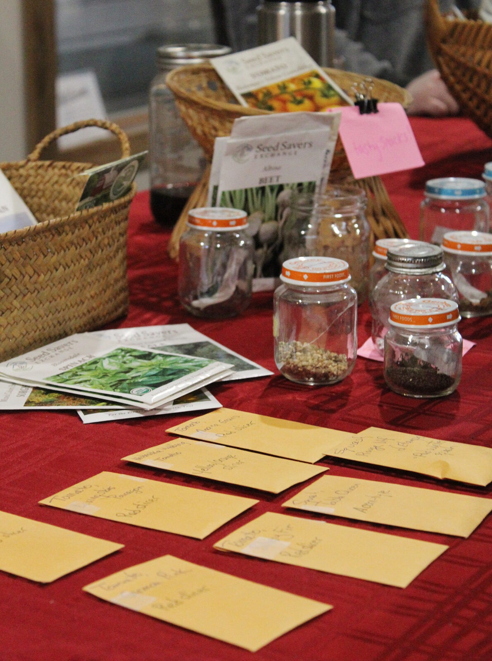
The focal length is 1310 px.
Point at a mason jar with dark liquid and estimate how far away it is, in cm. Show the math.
Location: (174, 136)
Endpoints: (166, 226), (182, 45)
Size in pixels = sqrt((182 - 166)^2 + (226 - 45)^2) = 182 px
Physical size: about 15.4 cm
Depth = focal length * physical size / size in pixels = 1310 * 15.4 / 182 = 110.8 cm
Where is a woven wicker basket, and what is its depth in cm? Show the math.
Location: (219, 120)
Endpoints: (178, 105), (382, 183)
Size in pixels = sqrt((382 - 178)^2 + (183 - 105)^2) = 218 px
Physical size: about 16.5 cm
Depth = focal length * physical size / size in pixels = 1310 * 16.5 / 218 = 99.2 cm
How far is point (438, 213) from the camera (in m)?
1.01
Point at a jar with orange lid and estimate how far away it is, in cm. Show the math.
Location: (315, 320)
Endpoints: (315, 257), (315, 384)
Size in pixels = 384 - 257 = 127 px
Physical size: about 7.9 cm
Depth = focal length * physical size / size in pixels = 1310 * 7.9 / 127 = 81.5 cm
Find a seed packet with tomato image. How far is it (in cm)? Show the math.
Location: (279, 79)
Endpoints: (210, 62), (350, 99)
Size in pixels = sqrt((350 - 210)^2 + (99 - 62)^2) = 145 px
Physical size: about 11.1 cm
Depth = focal length * physical size / size in pixels = 1310 * 11.1 / 145 = 100.3 cm
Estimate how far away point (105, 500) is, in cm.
68.4
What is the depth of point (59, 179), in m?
0.94
